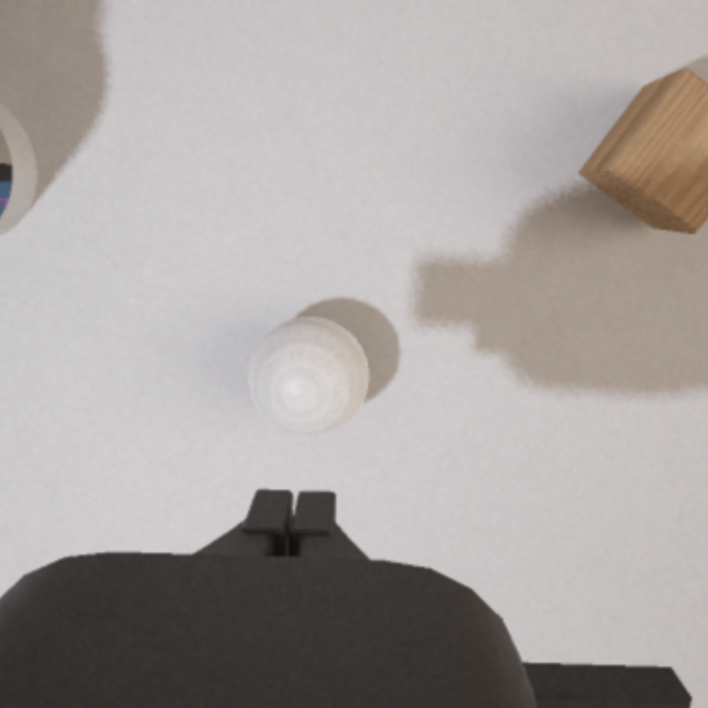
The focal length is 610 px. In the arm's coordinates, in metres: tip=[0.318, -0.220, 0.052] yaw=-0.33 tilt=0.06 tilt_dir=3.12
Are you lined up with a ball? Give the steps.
Ball: pixel (309, 376)
Going straight down, the gripper lands at: (334, 400)
Gap right in the image ~ -0.008 m
Gap up in the image ~ 0.009 m
Image right, in the arm's axes = (cos(yaw), sin(yaw)) = (cos(-0.33), sin(-0.33)) = (0.946, -0.324)
Image up, in the arm's axes = (-sin(yaw), cos(yaw)) = (0.324, 0.946)
Move = gap right * image right + gap up * image up = -0.008 * (0.946, -0.324) + 0.009 * (0.324, 0.946) = (-0.005, 0.011) m
New position = tip + move = (0.318, -0.220) + (-0.005, 0.011) = (0.313, -0.209) m
Length of the move = sqrt((-0.005)**2 + 0.011**2) = 0.012 m
Lined up (within 0.02 m)? 0.012 < 0.02, so yes
